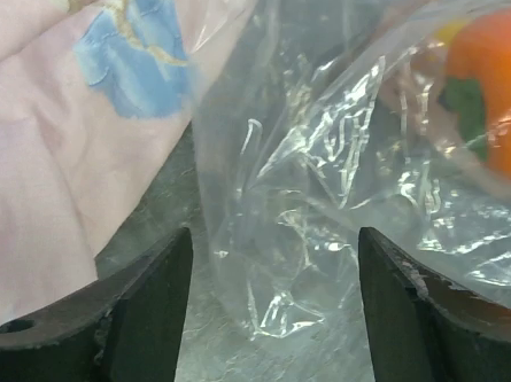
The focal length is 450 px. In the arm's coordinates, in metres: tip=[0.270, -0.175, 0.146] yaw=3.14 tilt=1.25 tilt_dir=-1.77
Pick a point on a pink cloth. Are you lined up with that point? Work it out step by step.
Pink cloth: at (10, 111)
Going straight down, the gripper lands at: (159, 275)
Error right in the picture ≈ -0.086 m
Error up in the picture ≈ 0.069 m
Picture right, in the arm's axes = (cos(yaw), sin(yaw)) = (cos(3.14), sin(3.14)) = (-1.000, 0.002)
Picture up, in the arm's axes = (-sin(yaw), cos(yaw)) = (-0.002, -1.000)
Move = error right × picture right + error up × picture up = -0.086 × (-1.000, 0.002) + 0.069 × (-0.002, -1.000) = (0.086, -0.069) m
New position = tip + move = (0.270, -0.175) + (0.086, -0.069) = (0.356, -0.244) m
Length of the move = √(0.086² + (-0.069)²) = 0.110 m
Lined up (within 0.02 m)? 0.110 ≥ 0.02, so no
